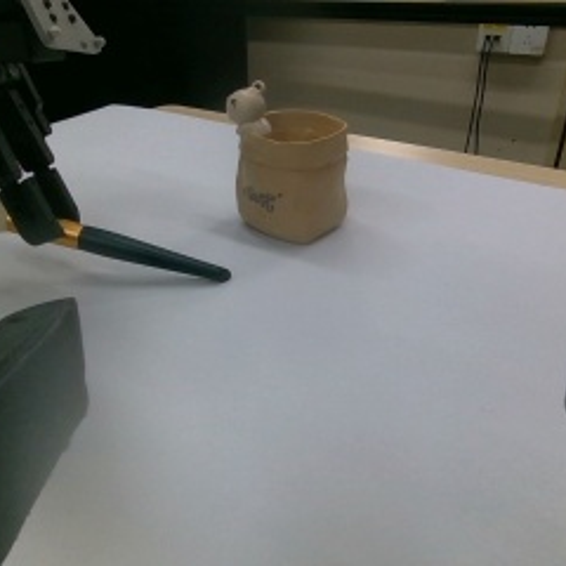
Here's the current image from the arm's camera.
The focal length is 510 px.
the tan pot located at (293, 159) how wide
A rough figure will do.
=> 8 cm
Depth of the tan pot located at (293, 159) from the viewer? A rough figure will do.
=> 33 cm
